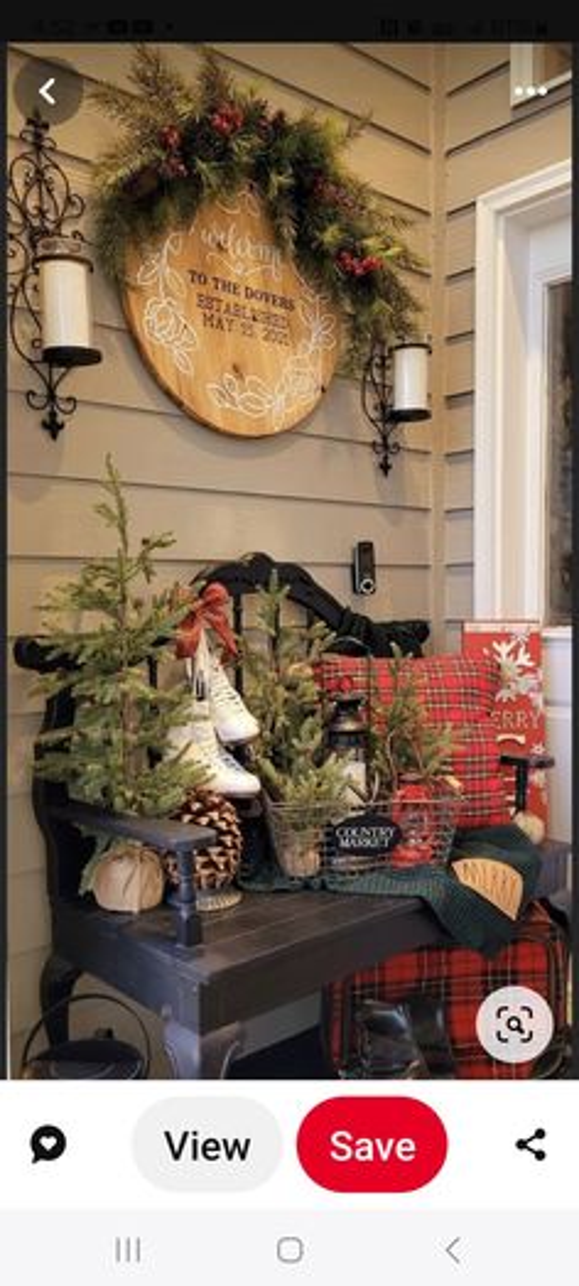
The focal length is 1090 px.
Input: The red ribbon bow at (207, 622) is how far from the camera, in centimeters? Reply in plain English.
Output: The camera is separated from the red ribbon bow at (207, 622) by 217.5 centimeters.
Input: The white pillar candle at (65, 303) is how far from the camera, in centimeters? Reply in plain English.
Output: The camera is separated from the white pillar candle at (65, 303) by 202.8 centimeters.
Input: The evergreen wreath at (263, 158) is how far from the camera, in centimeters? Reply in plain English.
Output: The camera is separated from the evergreen wreath at (263, 158) by 239.8 centimeters.
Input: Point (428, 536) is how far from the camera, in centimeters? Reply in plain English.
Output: The camera is separated from point (428, 536) by 299.4 centimeters.
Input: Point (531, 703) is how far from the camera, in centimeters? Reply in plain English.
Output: The camera is separated from point (531, 703) by 267.2 centimeters.
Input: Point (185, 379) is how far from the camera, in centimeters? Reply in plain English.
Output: The camera is separated from point (185, 379) by 234.7 centimeters.
